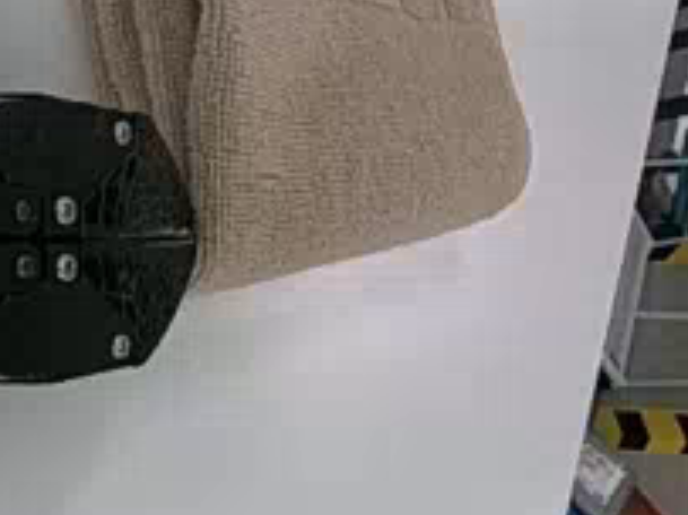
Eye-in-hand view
Looking through the camera, the spot at 205,93 is about 22.7 cm away.
Seen from the camera, the spot at 79,401 lies at a depth of 22.8 cm.
The spot at 357,421 has a depth from the camera of 30.5 cm.
Between the spot at 632,164 and the spot at 645,198, the one more in the foreground is the spot at 632,164.
